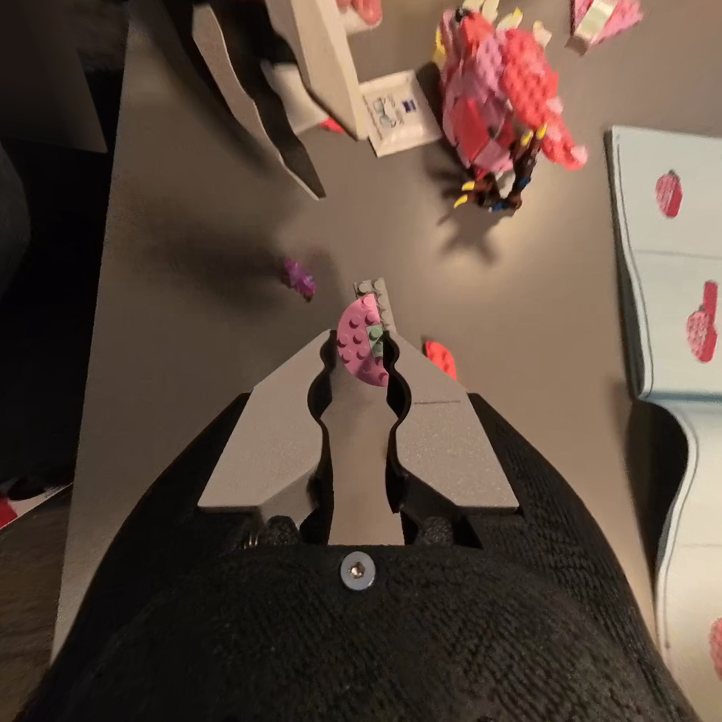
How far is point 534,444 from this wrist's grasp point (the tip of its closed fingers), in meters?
0.128

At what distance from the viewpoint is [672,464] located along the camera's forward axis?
0.189 metres

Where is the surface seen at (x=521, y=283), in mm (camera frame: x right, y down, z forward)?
(106, -51, 200)

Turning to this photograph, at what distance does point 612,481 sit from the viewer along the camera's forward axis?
0.185 m

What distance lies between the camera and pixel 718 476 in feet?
0.544

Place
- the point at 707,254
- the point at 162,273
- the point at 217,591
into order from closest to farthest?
the point at 217,591, the point at 162,273, the point at 707,254

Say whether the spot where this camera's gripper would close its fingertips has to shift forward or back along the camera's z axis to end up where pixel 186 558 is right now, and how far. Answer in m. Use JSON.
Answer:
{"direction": "back", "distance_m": 0.098}

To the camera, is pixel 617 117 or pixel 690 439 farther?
pixel 617 117

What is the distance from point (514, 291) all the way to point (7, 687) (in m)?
1.290

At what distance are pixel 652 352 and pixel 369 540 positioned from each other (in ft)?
0.685

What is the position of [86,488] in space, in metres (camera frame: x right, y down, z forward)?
(-0.147, 0.069, 0.163)

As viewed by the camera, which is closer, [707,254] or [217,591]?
[217,591]

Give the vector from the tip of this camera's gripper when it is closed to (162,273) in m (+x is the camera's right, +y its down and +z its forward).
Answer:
(-0.120, -0.039, 0.030)

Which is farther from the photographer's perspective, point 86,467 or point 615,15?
point 615,15

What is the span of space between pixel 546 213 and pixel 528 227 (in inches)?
0.70

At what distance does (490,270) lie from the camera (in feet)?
0.657

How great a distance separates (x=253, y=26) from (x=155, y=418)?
0.207 m

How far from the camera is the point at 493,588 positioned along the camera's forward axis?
0.157 ft

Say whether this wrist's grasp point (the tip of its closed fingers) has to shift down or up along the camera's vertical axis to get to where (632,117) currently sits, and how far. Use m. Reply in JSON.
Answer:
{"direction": "up", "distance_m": 0.169}

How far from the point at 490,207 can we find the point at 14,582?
122.3 cm

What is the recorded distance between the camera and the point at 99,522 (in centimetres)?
16.1

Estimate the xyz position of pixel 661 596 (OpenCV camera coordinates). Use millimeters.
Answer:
(173, 136, 175)

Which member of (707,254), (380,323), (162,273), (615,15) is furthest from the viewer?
(615,15)

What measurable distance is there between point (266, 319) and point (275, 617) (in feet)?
0.524

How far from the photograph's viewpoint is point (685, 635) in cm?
17.3

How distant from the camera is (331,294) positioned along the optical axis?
190 millimetres

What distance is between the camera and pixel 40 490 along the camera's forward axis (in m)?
0.318
